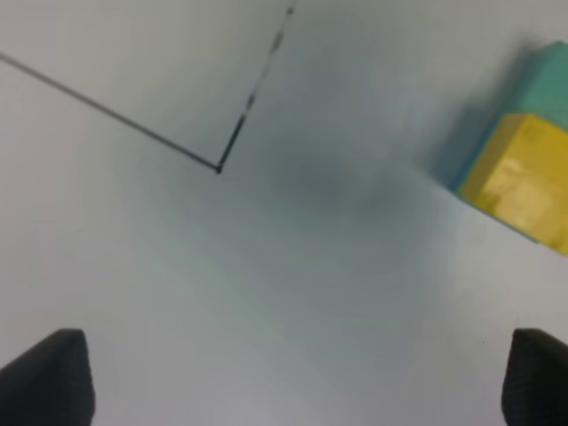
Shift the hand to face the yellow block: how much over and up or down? Right by 8.6 cm and up by 0.5 cm
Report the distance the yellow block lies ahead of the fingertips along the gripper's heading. 9.9 cm
